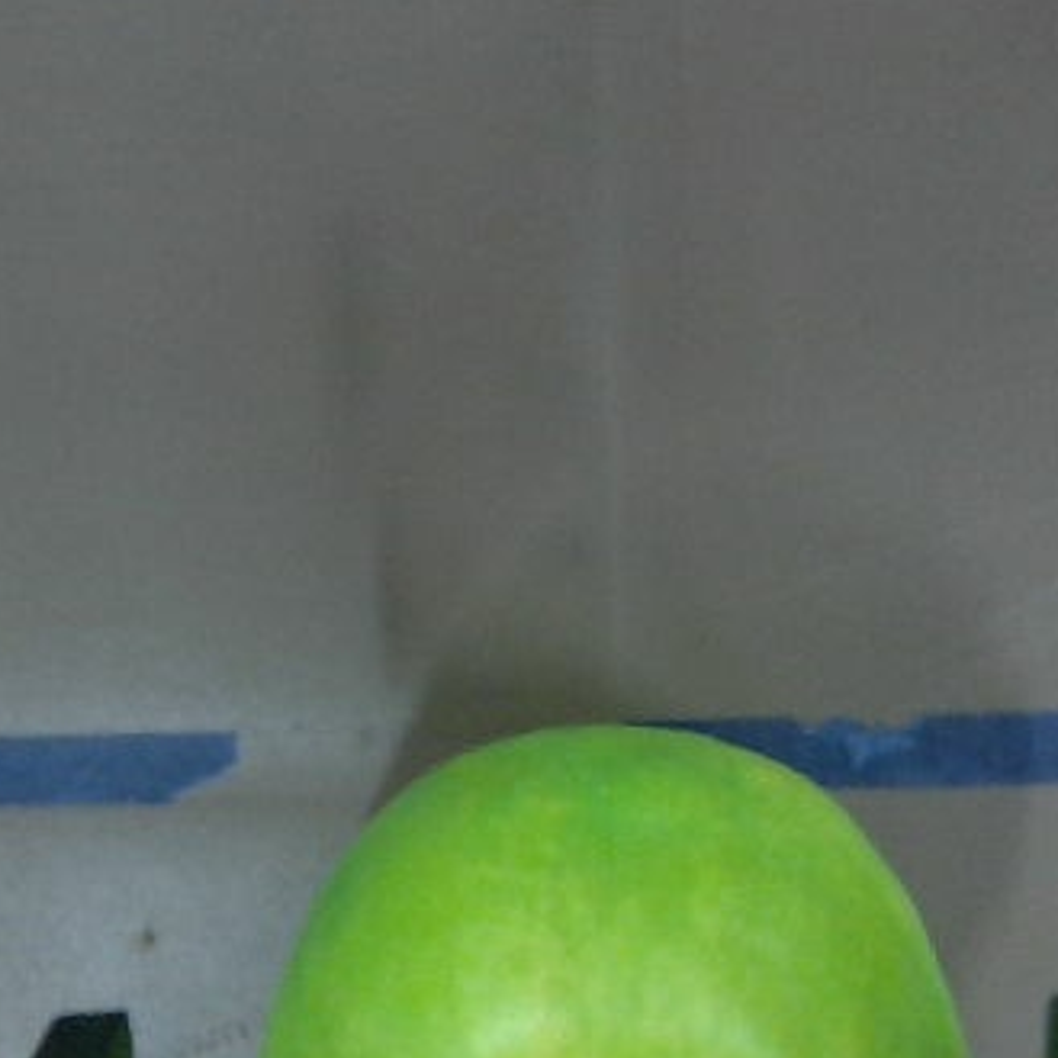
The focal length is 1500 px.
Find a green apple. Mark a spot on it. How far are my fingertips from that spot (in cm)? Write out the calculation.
Where the fingertips would meet: pixel (579, 1037), depth: about 16.0 cm
Green apple: pixel (615, 1014), depth: about 13.6 cm
Ahead = object depth - fingertip depth = 13.6 - 16.0 = -2.4 cm
Right of the fingertips: about 0.2 cm
Down from the fingertips: about -1.1 cm
Straight-line distance = sqrt(ahead^2 + right^2 + down^2) = sqrt((-2.4)^2 + 0.2^2 + (-1.1)^2) = 2.6 cm
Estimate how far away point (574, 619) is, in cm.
19.4
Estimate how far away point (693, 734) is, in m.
0.178
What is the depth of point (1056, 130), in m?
0.182
